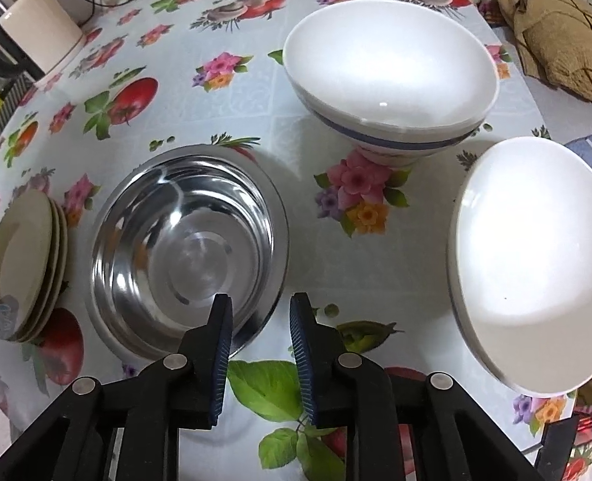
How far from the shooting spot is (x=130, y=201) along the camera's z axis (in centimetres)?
16.4

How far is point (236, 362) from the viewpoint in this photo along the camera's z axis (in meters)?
0.160

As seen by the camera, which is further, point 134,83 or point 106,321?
point 134,83

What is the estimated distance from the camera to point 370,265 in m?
0.164

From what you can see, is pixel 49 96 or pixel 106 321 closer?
pixel 106 321

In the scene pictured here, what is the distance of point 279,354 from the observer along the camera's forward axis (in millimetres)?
157

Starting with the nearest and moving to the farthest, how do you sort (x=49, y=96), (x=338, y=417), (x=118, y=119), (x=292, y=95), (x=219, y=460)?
1. (x=338, y=417)
2. (x=219, y=460)
3. (x=292, y=95)
4. (x=118, y=119)
5. (x=49, y=96)

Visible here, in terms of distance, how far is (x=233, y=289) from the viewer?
0.515ft

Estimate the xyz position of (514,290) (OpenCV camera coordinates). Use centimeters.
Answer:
(12.9, 3.0, 14.2)

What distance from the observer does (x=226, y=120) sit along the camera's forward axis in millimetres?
219

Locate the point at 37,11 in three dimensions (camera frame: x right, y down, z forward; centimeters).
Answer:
(-42.3, -39.0, 25.3)

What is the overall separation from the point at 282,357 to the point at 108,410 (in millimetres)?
108

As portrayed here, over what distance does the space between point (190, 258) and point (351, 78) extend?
14.4cm

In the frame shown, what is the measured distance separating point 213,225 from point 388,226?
10.1cm

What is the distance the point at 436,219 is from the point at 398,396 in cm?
12.1

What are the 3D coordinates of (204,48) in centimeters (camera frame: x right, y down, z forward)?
(-9.2, -20.4, 26.4)

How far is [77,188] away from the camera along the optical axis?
234 millimetres

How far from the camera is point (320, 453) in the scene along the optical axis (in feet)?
0.441

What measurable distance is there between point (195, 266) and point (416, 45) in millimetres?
187

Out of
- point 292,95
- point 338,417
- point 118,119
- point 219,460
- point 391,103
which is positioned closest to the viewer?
point 338,417

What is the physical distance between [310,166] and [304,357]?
133mm

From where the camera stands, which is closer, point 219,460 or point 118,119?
point 219,460

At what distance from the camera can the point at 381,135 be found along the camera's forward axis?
11.3 cm
